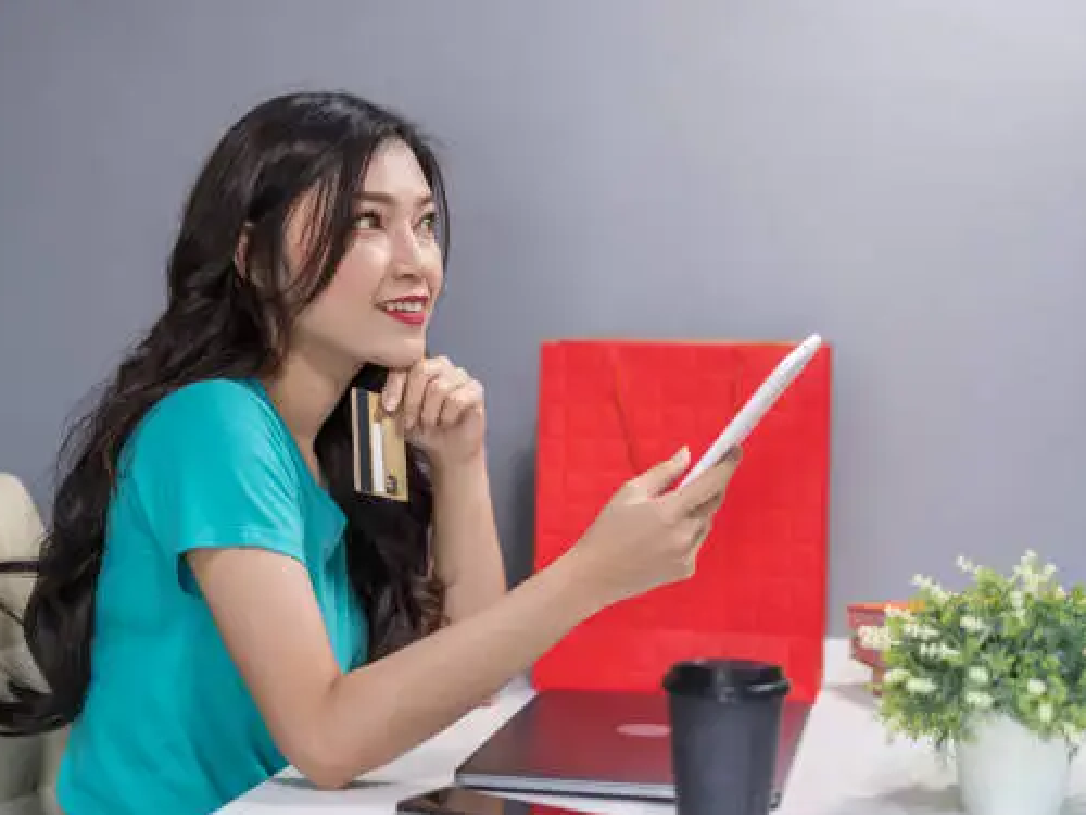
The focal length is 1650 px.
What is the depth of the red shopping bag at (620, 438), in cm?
157.0
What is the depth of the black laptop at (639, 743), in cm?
127.4
